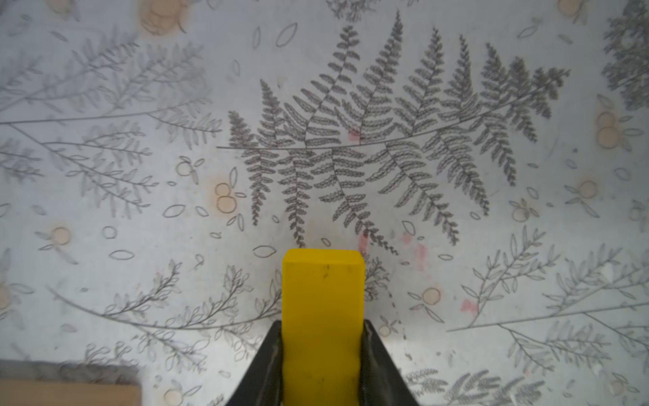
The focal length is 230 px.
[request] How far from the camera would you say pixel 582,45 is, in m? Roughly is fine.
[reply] I'd say 0.10 metres.
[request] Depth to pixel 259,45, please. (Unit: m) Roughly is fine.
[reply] 0.10 metres.
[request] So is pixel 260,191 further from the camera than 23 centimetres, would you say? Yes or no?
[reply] no
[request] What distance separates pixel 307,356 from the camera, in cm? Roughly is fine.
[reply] The camera is 8 centimetres from pixel 307,356.
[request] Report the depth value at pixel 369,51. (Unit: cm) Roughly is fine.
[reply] The camera is 10 centimetres from pixel 369,51.
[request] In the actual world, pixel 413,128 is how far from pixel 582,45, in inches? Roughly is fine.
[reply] It's about 3 inches.
